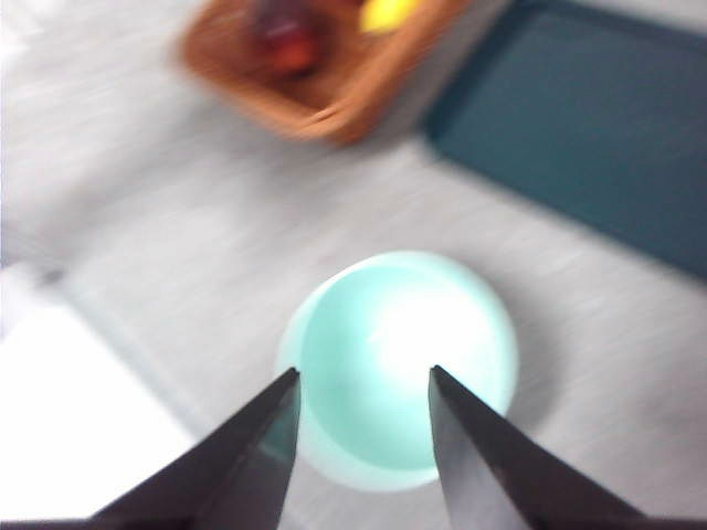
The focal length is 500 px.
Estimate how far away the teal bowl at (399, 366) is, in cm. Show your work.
Real size: about 15.7 cm
Opposite edges: (301, 455), (483, 281)
Size in pixels = sqrt((483 - 301)^2 + (455 - 281)^2) = 252 px
Depth = focal length * real size / size in pixels = 500 * 15.7 / 252 = 31.2 cm
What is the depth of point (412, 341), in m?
0.315
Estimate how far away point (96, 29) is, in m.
0.565
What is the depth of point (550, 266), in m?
0.303
